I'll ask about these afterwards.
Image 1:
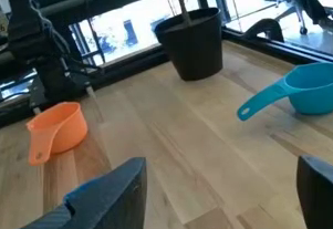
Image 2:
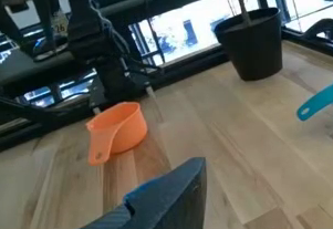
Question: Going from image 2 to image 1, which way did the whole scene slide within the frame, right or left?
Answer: left

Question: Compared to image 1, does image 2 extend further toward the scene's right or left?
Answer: left

